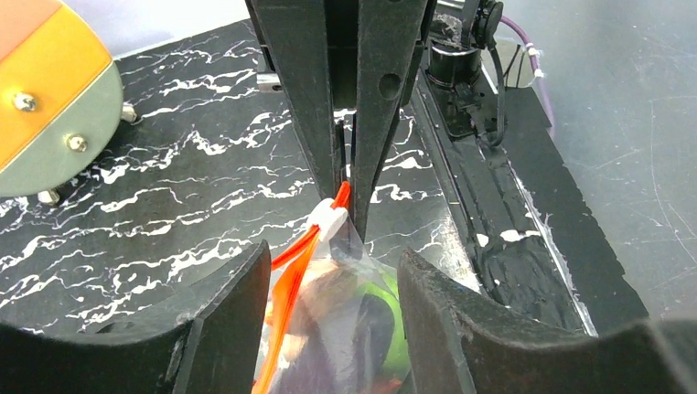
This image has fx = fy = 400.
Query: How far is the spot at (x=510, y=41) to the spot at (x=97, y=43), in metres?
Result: about 0.518 metres
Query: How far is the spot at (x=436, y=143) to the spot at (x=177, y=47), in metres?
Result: about 0.448 metres
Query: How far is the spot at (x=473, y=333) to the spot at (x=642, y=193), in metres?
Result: about 0.435 metres
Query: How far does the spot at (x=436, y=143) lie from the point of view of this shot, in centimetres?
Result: about 47.2 centimetres
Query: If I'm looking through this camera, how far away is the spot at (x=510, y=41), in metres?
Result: about 0.524 metres
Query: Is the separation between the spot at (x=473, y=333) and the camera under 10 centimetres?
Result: yes
